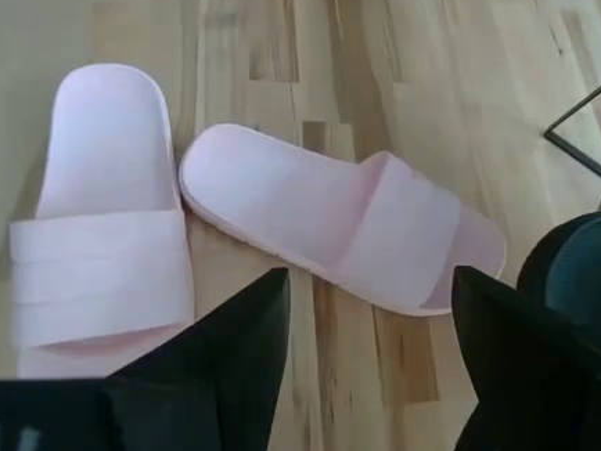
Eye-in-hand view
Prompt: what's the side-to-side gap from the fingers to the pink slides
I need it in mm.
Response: left by 7

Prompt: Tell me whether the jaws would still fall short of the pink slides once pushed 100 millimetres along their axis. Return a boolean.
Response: True

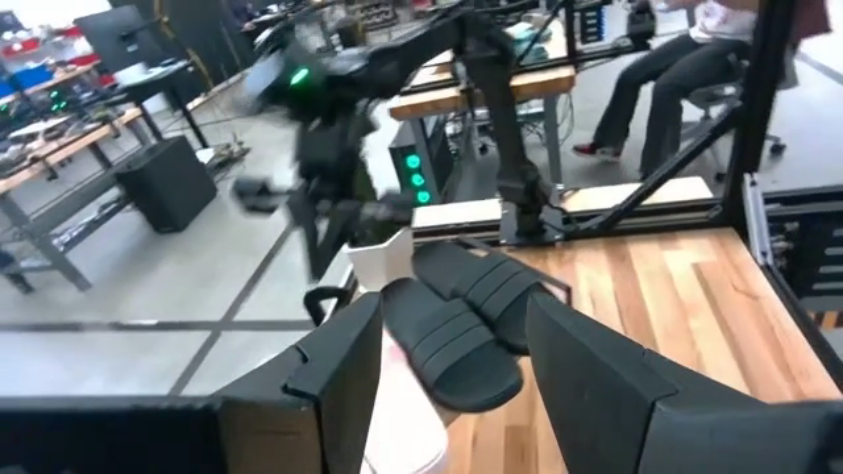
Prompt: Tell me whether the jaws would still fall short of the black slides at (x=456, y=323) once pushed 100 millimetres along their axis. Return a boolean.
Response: True

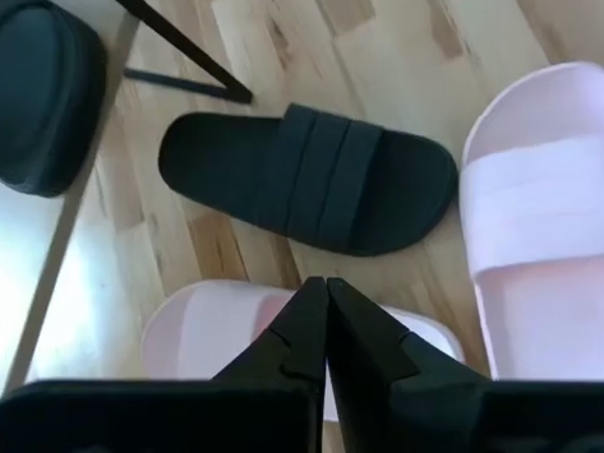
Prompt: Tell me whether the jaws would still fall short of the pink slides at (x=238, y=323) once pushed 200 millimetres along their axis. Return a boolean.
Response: False

